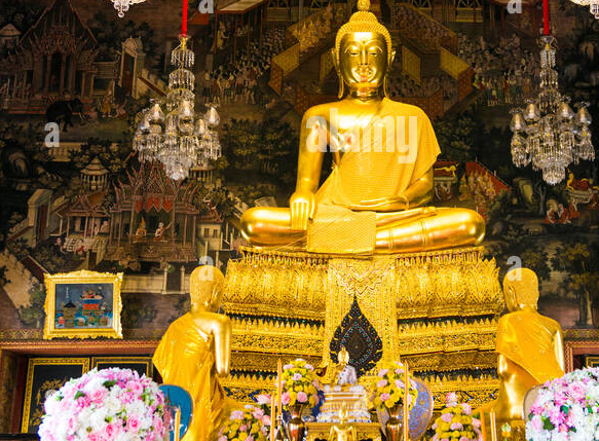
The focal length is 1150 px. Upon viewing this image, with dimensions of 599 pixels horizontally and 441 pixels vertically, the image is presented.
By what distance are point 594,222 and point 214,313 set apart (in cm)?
433

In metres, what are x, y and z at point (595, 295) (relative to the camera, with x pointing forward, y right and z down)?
(9.97, 2.59, 0.66)

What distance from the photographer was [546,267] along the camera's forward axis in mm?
10087

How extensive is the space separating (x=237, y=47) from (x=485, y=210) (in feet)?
9.15

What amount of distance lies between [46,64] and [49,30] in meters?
0.34

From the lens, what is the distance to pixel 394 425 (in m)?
5.83

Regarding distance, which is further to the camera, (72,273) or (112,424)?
(72,273)

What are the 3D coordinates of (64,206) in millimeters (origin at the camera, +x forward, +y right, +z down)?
(10451, -2107, -132)

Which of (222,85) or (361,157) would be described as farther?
(222,85)

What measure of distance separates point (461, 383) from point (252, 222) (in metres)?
2.08

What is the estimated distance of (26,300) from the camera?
1023 cm

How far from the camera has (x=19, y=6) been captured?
10960 mm

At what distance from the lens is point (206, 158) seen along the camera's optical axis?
943 centimetres

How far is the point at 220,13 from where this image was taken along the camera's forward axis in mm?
10906

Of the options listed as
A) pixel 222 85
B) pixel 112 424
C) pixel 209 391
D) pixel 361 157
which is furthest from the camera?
pixel 222 85

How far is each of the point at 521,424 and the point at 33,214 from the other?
5.36 m

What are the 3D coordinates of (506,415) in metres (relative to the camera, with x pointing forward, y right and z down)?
(6.87, 1.24, 1.17)

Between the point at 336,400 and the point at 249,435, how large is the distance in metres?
0.77

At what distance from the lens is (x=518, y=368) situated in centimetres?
692

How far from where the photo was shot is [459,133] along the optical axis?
10.6m

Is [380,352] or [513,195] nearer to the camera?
[380,352]

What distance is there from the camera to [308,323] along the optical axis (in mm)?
7964

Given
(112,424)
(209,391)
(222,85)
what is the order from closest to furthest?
(112,424) < (209,391) < (222,85)
